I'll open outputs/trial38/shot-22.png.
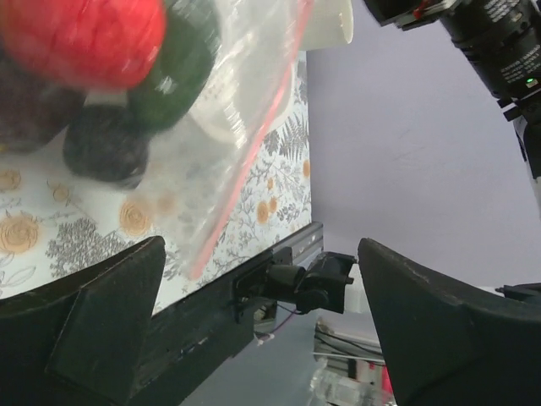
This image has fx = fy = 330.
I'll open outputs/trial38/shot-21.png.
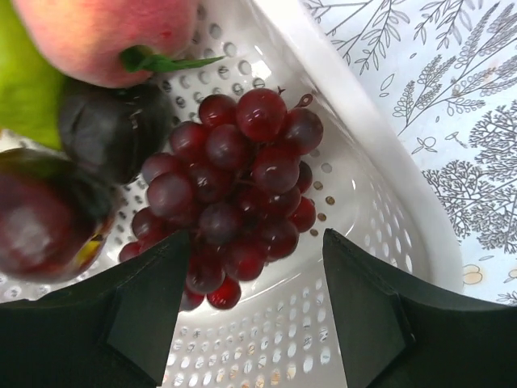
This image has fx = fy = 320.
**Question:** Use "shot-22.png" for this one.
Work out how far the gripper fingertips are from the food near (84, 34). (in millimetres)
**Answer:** 120

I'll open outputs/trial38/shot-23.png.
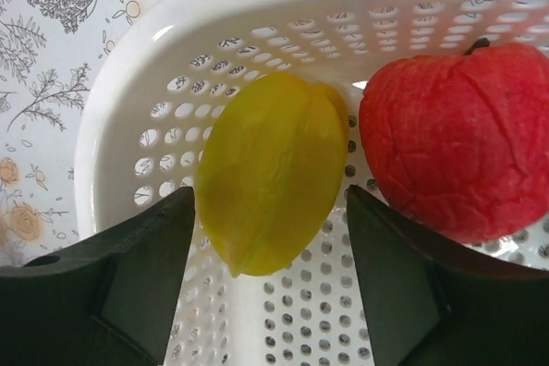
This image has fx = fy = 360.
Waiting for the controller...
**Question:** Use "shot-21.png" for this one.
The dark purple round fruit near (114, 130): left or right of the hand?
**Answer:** left

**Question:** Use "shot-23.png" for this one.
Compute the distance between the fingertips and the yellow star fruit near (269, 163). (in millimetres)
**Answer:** 24

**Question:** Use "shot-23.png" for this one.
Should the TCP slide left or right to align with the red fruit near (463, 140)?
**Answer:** right

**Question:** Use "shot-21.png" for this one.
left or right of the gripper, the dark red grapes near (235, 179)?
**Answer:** left

